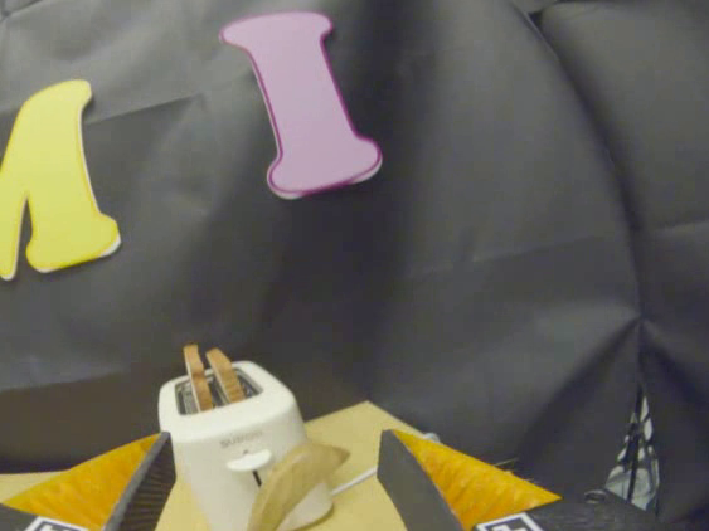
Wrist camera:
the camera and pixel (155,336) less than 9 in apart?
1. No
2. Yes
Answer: 1
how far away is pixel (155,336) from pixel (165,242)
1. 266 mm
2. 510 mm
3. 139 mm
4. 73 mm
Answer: 3
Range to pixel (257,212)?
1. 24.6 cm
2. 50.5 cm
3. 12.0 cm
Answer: 2
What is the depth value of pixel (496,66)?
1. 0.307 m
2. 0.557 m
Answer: 2
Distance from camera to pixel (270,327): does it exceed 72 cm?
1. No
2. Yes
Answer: 1
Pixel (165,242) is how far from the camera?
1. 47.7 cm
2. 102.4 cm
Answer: 1
